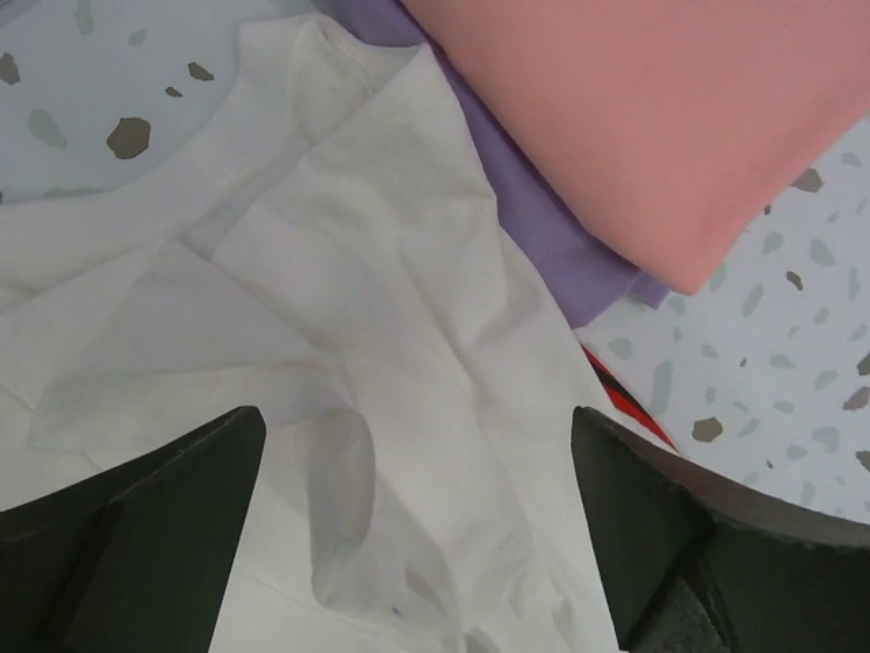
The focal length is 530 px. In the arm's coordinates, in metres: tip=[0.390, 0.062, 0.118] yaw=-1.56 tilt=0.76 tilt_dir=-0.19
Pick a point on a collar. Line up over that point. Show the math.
Collar: at (340, 340)
Where the gripper would land: (382, 360)
Offset right in the image: about -0.019 m
Offset up in the image: about 0.009 m
Image right, in the arm's axes = (cos(yaw), sin(yaw)) = (cos(-1.56), sin(-1.56)) = (0.011, -1.000)
Image up, in the arm's axes = (-sin(yaw), cos(yaw)) = (1.000, 0.011)
Move = offset right * image right + offset up * image up = -0.019 * (0.011, -1.000) + 0.009 * (1.000, 0.011) = (0.009, 0.019) m
Goal = tip + move = (0.390, 0.062) + (0.009, 0.019) = (0.399, 0.081) m
Distance to move = sqrt(0.009^2 + 0.019^2) = 0.021 m
Already lined up (within 0.02 m)? 0.021 >= 0.02, so no
